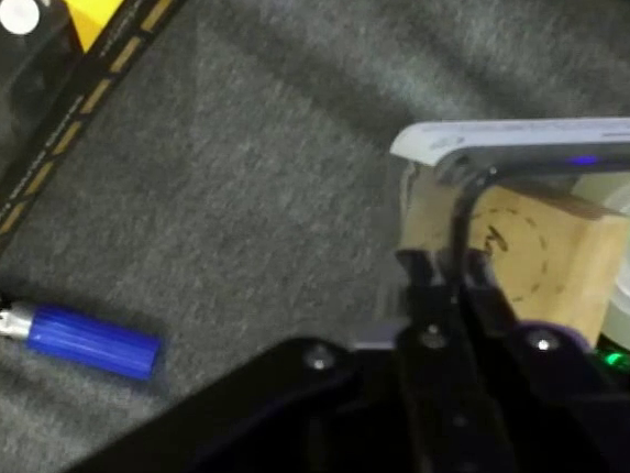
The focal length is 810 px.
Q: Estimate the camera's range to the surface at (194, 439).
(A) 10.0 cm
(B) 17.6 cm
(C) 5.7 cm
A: A
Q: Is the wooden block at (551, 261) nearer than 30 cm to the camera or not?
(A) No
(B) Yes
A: B
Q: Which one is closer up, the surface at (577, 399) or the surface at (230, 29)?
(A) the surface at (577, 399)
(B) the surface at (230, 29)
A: A
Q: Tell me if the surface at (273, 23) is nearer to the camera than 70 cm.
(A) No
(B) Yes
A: B
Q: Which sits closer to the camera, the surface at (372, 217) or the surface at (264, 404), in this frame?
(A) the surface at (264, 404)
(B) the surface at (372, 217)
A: A
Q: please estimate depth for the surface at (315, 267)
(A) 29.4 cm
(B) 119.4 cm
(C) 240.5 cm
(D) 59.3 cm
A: A
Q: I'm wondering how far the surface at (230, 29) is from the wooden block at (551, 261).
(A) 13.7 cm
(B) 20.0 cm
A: A
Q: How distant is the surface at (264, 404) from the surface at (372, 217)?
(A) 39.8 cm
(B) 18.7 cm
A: B
